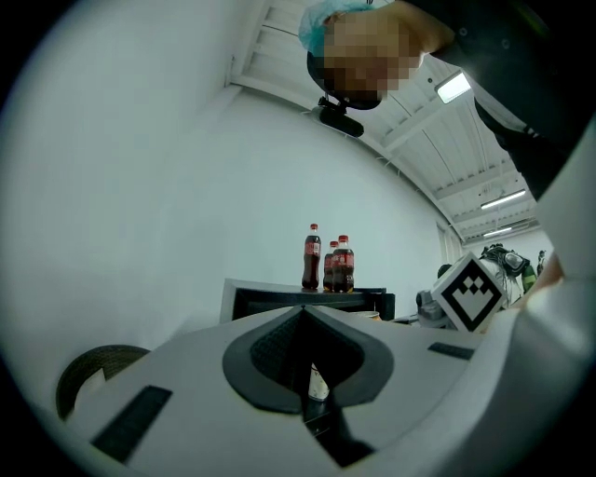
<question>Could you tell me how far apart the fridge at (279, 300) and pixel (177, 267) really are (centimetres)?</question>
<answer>69.3</answer>
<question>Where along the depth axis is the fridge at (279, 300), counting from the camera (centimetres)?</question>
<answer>21.9</answer>
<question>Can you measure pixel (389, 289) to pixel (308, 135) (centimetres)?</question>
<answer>168.4</answer>
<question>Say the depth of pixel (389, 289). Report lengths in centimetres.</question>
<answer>116.9</answer>
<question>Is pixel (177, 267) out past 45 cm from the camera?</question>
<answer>Yes</answer>
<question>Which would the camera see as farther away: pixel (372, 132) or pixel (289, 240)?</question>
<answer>pixel (372, 132)</answer>
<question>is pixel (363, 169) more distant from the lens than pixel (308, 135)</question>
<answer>Yes</answer>
